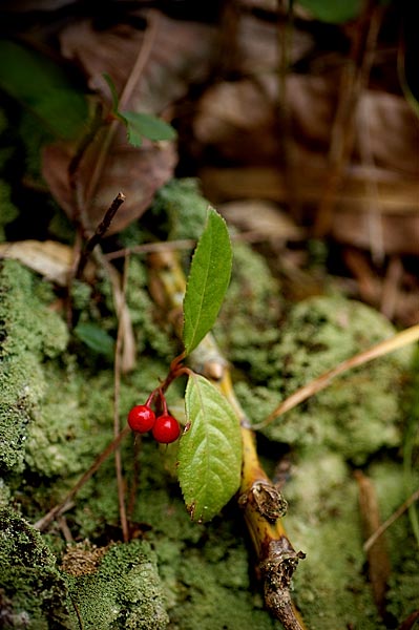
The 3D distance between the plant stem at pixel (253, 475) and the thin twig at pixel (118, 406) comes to 4.6 cm.
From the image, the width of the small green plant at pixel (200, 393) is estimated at 2.5 cm.
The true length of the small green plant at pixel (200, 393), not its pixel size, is 7.9 cm.
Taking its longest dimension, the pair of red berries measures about 1.4 cm.
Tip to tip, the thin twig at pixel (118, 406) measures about 7.8 cm.
